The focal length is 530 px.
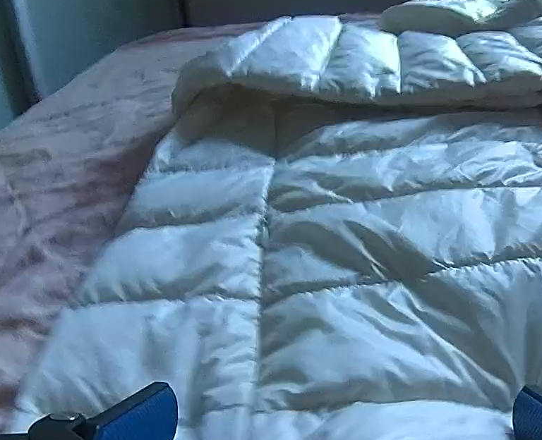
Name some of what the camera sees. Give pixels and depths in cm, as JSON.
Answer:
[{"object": "cream quilted puffer jacket", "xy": [429, 250], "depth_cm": 18.7}]

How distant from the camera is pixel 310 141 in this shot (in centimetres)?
30.3

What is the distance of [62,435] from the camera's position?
8.9cm

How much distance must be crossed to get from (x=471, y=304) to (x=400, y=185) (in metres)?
0.091

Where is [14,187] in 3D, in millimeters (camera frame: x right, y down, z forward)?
(-203, -29, 381)

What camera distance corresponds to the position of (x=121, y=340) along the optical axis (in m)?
0.183

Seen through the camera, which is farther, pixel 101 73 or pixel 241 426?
pixel 101 73

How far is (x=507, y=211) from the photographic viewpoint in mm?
204

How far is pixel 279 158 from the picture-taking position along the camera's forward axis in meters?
0.295

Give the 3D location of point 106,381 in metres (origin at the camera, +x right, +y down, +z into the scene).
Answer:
(-0.056, 0.053, 0.166)

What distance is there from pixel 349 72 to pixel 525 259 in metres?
0.197

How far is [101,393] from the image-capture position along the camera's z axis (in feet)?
0.531

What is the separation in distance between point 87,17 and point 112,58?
478 millimetres

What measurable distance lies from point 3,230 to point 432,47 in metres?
0.325

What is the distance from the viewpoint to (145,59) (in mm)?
712

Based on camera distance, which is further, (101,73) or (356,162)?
(101,73)

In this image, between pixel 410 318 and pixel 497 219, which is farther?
pixel 497 219

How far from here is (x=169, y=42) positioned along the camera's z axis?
2.594ft
